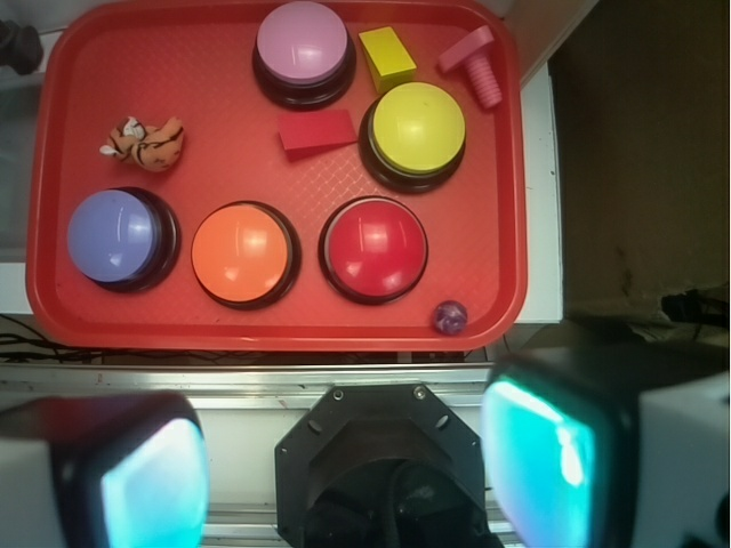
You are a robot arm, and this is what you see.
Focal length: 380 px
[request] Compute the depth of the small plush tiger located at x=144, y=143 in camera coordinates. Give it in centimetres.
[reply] 27.6
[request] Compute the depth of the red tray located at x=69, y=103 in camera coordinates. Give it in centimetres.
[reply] 30.2
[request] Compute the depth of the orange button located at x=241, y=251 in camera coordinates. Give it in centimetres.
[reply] 26.8
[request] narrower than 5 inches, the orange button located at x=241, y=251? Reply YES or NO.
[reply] YES.
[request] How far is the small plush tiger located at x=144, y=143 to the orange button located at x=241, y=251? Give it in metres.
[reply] 0.114
